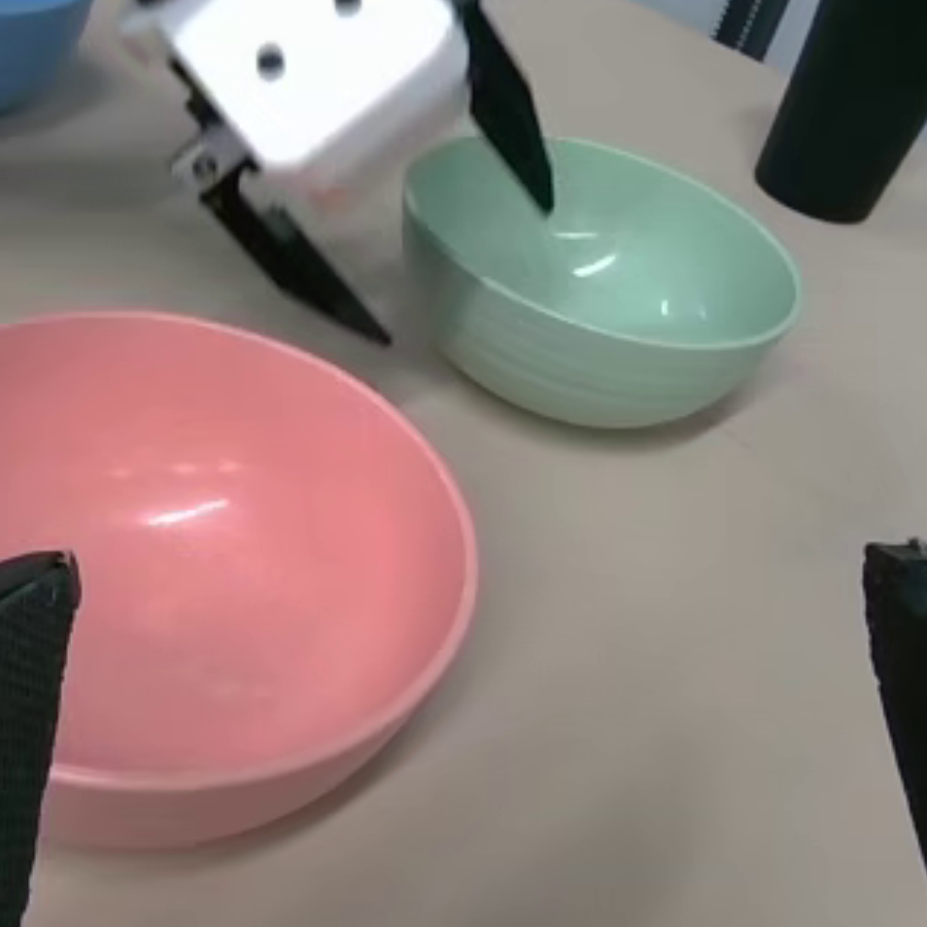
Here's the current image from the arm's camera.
In image terms, the vertical direction the green bowl at (599, 287) must move to reach the pink bowl at (269, 534) is down.
compared to the pink bowl at (269, 534), the green bowl at (599, 287) is more to the right in this shot.
